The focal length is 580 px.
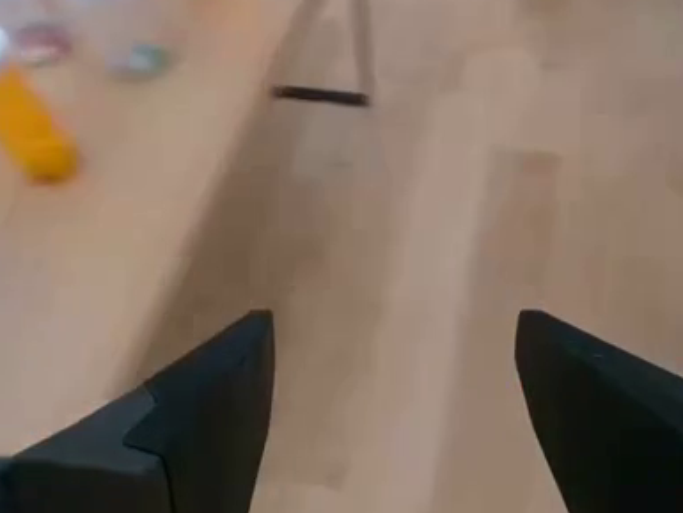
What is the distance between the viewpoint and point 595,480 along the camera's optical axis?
7.9cm

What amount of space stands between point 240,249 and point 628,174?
0.878 feet

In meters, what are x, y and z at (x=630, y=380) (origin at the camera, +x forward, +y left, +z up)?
(0.075, -0.038, -0.016)

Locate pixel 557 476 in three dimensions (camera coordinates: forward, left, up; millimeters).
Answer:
(91, -34, -34)

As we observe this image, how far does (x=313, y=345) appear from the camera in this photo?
0.344 m

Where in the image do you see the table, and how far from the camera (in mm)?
[105, 245], 213 mm

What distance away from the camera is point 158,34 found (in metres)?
0.258

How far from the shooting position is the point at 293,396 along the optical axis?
32.7cm

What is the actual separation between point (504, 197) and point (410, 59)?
158 millimetres

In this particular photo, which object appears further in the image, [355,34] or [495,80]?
[355,34]

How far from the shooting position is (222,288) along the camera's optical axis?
371mm

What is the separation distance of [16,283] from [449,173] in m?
0.284

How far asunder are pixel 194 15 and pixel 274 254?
0.156 meters

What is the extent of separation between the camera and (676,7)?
0.473m

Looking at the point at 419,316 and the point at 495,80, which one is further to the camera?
the point at 495,80

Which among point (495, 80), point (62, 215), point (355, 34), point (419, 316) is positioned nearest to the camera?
point (62, 215)

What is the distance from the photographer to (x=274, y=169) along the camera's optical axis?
1.383 feet

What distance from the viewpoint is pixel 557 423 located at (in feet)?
0.292
